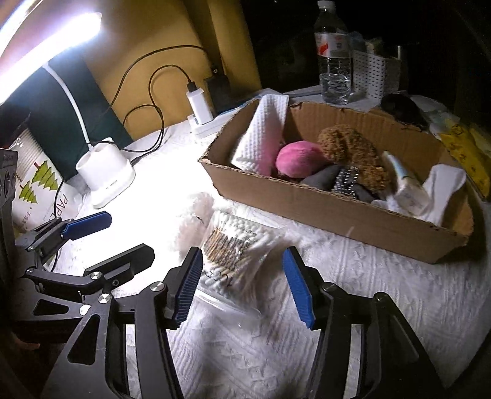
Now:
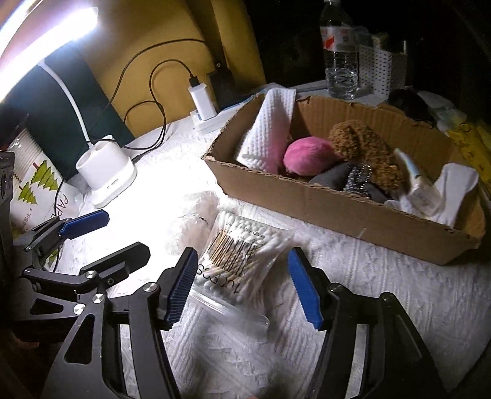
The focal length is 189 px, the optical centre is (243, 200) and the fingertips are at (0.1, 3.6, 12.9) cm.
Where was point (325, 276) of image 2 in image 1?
[319, 276]
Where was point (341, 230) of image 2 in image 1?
[330, 229]
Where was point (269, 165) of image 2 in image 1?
[262, 168]
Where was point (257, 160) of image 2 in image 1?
[251, 162]
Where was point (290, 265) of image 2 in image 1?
[285, 264]
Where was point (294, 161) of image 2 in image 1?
[285, 164]
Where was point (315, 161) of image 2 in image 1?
[304, 164]
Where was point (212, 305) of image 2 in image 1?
[207, 299]
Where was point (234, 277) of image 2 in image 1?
[228, 272]
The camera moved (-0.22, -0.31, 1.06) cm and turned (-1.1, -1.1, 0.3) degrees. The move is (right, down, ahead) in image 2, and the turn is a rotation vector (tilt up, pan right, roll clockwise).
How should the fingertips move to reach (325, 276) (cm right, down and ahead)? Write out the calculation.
Same point in image 1: (319, 276)
Lens distortion: too large to triangulate
Depth ≈ 8.6 cm
Right of the camera ≈ 4.3 cm
Down from the camera ≈ 4.0 cm
From the fingertips = (right, down, depth) - fingertips = (4.3, 4.0, 8.6) - (0.1, 3.6, 12.9) = (4.2, 0.4, -4.3) cm
Between the fingers? maybe
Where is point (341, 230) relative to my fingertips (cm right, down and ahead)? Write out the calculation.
Same point in image 1: (330, 229)
Lens distortion: too large to triangulate
Depth ≈ 15.0 cm
Right of the camera ≈ 8.7 cm
Down from the camera ≈ 2.7 cm
From the fingertips = (right, down, depth) - fingertips = (8.7, 2.7, 15.0) - (0.1, 3.6, 12.9) = (8.6, -0.9, 2.1) cm
Between the fingers? no
